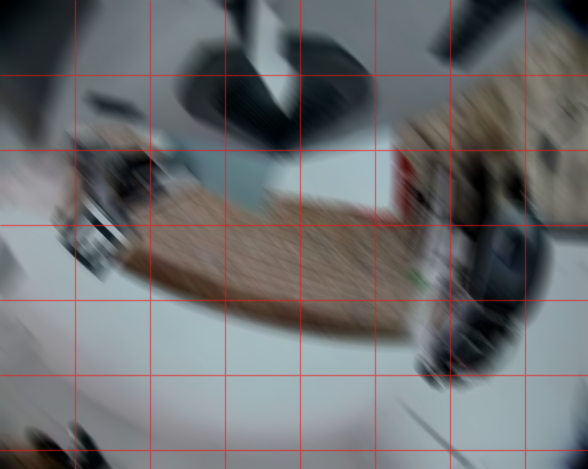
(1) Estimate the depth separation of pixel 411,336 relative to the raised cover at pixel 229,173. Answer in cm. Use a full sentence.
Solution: The difference in camera distance, pixel 411,336 minus the raised cover at pixel 229,173, is 116.6 centimetres.
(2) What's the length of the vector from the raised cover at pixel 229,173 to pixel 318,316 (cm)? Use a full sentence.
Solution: The raised cover at pixel 229,173 and pixel 318,316 sit about 113.4 centimetres from each other.
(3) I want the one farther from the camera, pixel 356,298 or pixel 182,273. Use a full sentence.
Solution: Between pixel 356,298 and pixel 182,273, the greater distance from the camera belongs to pixel 356,298.
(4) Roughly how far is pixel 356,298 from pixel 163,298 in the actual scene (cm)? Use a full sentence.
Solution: The actual distance between pixel 356,298 and pixel 163,298 is close to 129.4 centimetres.
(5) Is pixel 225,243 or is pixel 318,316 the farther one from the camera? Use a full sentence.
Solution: Between pixel 225,243 and pixel 318,316, the one lying at greater depth is pixel 318,316.
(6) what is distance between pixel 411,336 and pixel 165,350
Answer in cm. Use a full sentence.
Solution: The real-world distance between pixel 411,336 and pixel 165,350 is approximately 225.1 centimetres.
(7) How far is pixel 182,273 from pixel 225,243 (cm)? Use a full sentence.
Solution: A straight line from pixel 182,273 to pixel 225,243 would be 32.9 centimetres long.
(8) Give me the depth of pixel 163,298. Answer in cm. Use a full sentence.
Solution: Pixel 163,298 appears at a camera distance of 66.6 centimetres.
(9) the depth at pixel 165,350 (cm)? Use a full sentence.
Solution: From where the picture was taken, pixel 165,350 is about 65.2 centimetres away.
